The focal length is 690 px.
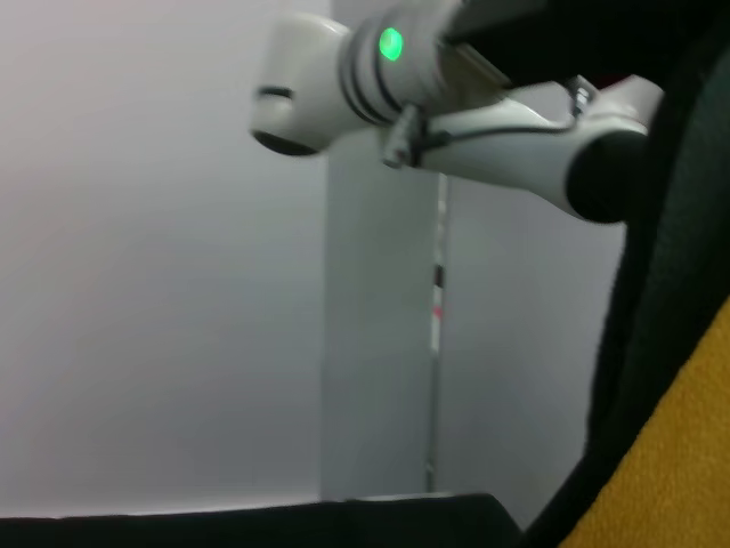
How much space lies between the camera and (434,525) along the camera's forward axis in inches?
27.56

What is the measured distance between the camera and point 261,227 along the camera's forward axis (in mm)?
719

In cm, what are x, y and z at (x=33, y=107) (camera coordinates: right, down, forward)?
(-30.0, -15.7, 65.0)

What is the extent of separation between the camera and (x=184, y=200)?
0.695 m

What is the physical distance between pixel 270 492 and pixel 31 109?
0.456 meters

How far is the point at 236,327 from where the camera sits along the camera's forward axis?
2.382 feet

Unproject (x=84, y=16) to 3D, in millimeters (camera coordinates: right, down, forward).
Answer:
(-252, -242, 650)

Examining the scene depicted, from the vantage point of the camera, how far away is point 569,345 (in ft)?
3.882

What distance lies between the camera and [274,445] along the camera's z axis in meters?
0.755

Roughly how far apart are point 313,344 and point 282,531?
0.190 meters

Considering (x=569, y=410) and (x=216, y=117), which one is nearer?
(x=216, y=117)

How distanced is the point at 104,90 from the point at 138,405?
0.312m

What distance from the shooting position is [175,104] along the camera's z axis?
26.79 inches

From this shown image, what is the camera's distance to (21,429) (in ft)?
2.263

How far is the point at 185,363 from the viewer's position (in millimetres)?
718

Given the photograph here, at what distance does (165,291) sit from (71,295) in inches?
3.47

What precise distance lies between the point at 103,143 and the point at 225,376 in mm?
262

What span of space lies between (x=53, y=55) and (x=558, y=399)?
0.920 metres

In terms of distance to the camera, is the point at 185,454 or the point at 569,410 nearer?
the point at 185,454

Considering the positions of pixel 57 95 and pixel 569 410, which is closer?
pixel 57 95

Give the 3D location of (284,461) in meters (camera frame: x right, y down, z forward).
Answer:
(-0.079, 0.201, 0.761)
